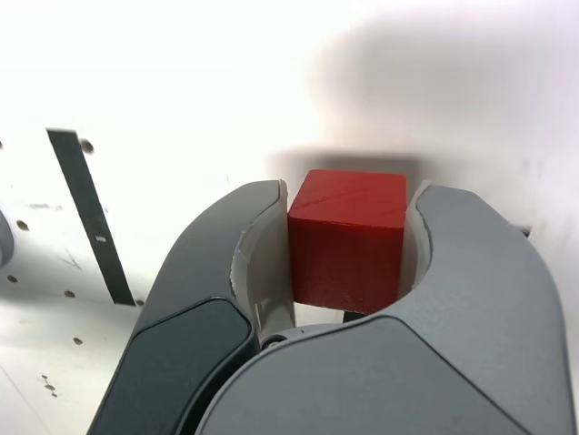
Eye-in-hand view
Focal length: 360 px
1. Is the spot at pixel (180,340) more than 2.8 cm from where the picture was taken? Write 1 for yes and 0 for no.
1
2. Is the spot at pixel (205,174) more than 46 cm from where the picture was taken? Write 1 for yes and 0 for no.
0
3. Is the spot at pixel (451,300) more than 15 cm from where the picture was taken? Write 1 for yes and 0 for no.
0
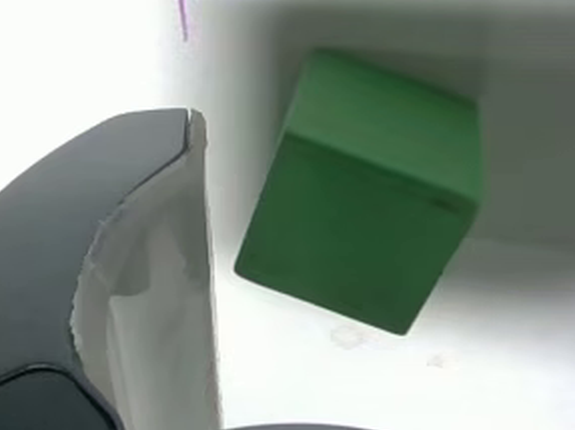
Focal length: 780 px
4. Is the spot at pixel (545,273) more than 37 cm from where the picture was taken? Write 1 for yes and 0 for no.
0
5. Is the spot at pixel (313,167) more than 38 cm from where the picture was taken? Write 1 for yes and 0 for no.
0
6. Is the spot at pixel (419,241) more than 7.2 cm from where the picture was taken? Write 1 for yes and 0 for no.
1
